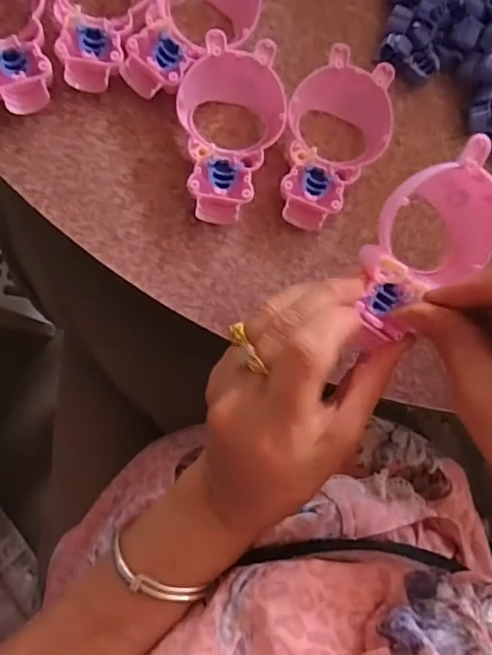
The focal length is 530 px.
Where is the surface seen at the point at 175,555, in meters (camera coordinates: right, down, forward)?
(-0.035, 0.115, 0.265)

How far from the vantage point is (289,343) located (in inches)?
7.97

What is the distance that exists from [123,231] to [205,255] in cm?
4.9

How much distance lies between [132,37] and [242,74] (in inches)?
2.55

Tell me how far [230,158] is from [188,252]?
5.9 cm

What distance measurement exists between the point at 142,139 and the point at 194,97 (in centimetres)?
3.9

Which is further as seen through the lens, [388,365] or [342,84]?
[342,84]

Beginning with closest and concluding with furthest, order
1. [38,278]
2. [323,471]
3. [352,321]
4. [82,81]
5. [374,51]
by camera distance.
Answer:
[352,321] < [323,471] < [82,81] < [374,51] < [38,278]

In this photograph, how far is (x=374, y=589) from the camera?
244 mm

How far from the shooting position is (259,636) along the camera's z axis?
23.6cm

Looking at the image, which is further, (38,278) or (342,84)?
(38,278)

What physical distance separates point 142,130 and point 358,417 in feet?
0.68

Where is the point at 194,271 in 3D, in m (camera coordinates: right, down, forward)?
(-0.030, -0.032, 0.305)

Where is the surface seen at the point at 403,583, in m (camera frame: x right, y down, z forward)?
(0.074, 0.121, 0.248)

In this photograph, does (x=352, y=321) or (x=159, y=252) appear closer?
(x=352, y=321)

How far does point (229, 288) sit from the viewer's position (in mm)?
307

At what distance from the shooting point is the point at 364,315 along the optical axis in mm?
248

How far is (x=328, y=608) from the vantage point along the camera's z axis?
239 millimetres

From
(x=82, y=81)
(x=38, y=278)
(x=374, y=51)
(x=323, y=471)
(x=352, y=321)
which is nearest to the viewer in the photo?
(x=352, y=321)

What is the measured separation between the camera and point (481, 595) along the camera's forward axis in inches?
8.84

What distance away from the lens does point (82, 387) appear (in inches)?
17.36

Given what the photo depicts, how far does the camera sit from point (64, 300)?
41.0 centimetres

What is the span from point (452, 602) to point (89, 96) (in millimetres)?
321
